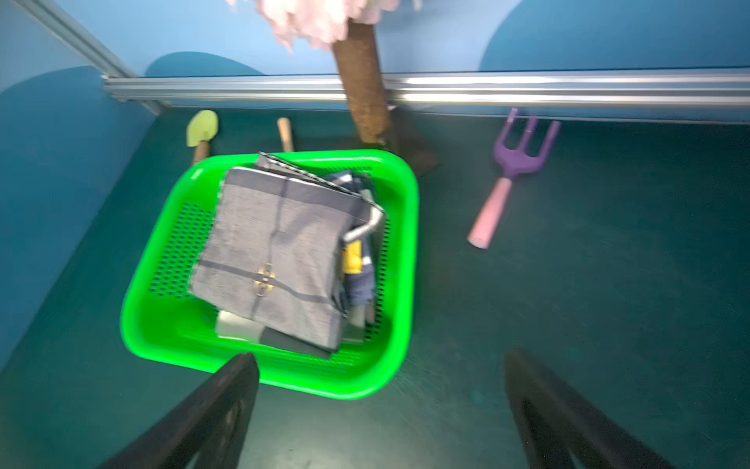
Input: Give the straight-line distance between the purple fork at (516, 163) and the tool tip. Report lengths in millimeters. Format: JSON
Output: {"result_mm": 395}
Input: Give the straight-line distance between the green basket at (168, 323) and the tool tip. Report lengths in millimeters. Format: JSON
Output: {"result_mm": 379}
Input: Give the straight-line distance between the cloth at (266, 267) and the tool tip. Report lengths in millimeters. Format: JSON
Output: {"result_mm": 292}
